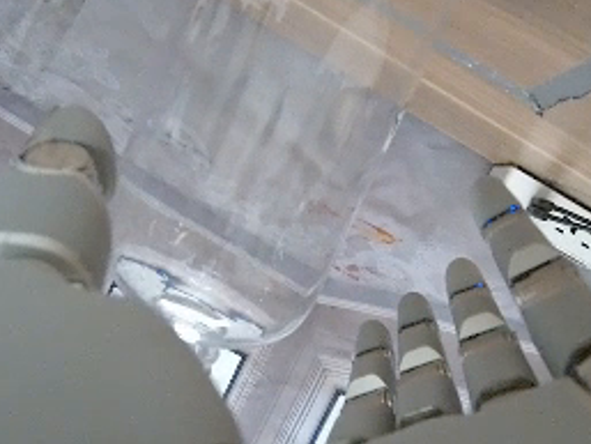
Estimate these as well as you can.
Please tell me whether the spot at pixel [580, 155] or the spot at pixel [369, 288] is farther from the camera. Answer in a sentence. Checking the spot at pixel [580, 155] against the spot at pixel [369, 288], the farther from the camera turns out to be the spot at pixel [369, 288].
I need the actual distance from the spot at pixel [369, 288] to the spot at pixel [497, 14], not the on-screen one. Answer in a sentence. The spot at pixel [369, 288] and the spot at pixel [497, 14] are 398mm apart.
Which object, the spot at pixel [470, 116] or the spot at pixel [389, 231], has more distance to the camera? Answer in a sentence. When the spot at pixel [470, 116] and the spot at pixel [389, 231] are compared by camera distance, the farther is the spot at pixel [389, 231].
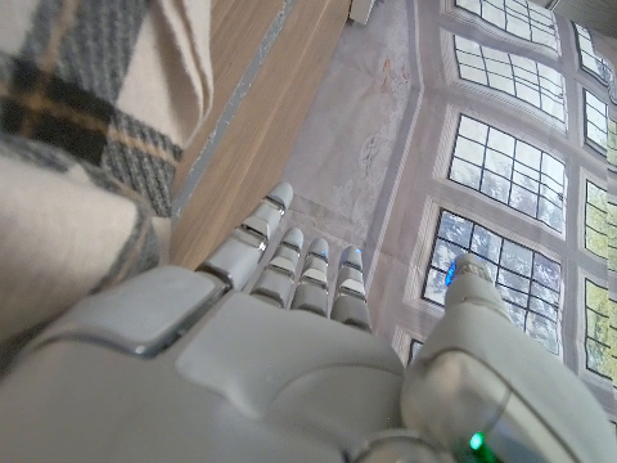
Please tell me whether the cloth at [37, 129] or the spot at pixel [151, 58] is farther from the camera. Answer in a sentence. Checking the cloth at [37, 129] against the spot at pixel [151, 58], the farther from the camera turns out to be the spot at pixel [151, 58].
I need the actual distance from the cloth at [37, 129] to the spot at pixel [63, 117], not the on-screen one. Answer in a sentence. The cloth at [37, 129] and the spot at pixel [63, 117] are 9mm apart.
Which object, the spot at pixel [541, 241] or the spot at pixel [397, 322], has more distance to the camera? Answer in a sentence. When the spot at pixel [541, 241] and the spot at pixel [397, 322] are compared by camera distance, the farther is the spot at pixel [541, 241].
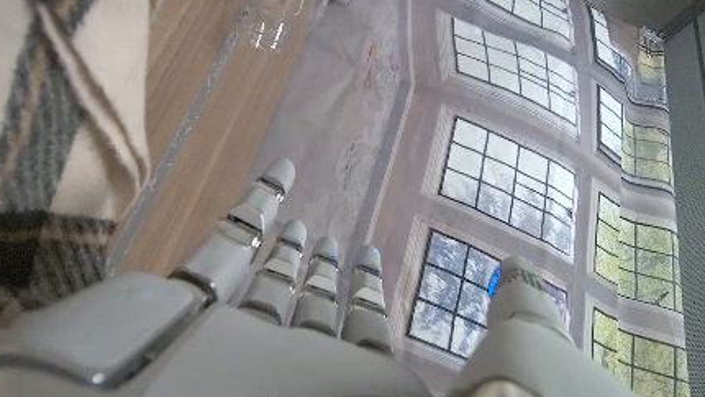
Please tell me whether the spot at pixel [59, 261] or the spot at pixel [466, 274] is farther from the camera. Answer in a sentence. Checking the spot at pixel [59, 261] against the spot at pixel [466, 274], the farther from the camera turns out to be the spot at pixel [466, 274].
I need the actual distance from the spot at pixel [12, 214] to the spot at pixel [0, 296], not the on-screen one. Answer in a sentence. The spot at pixel [12, 214] and the spot at pixel [0, 296] are 28mm apart.
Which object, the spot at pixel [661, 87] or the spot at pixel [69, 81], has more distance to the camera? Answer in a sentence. When the spot at pixel [661, 87] and the spot at pixel [69, 81] are compared by camera distance, the farther is the spot at pixel [661, 87].
